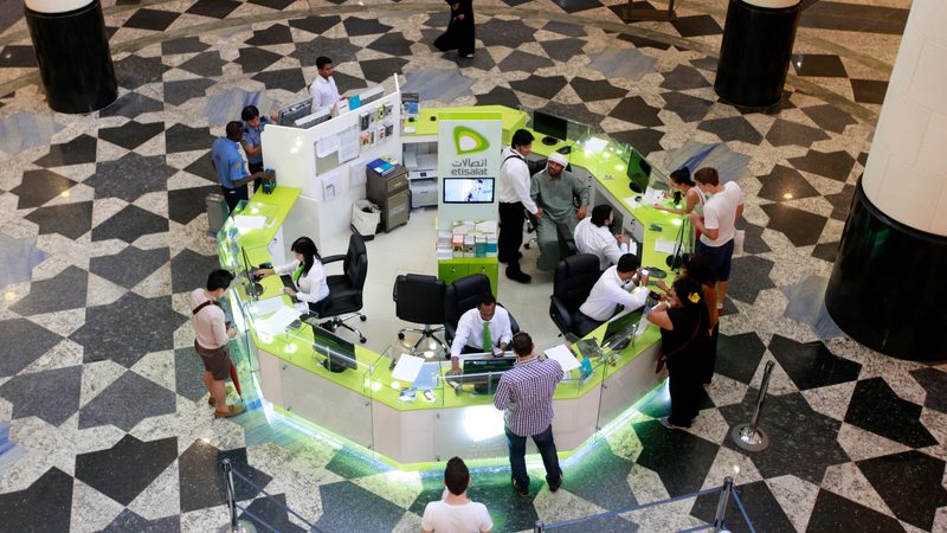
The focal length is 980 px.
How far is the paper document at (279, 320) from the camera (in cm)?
705.9
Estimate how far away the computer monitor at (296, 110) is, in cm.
881.2
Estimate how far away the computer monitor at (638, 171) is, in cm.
880.5
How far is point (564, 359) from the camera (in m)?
6.81
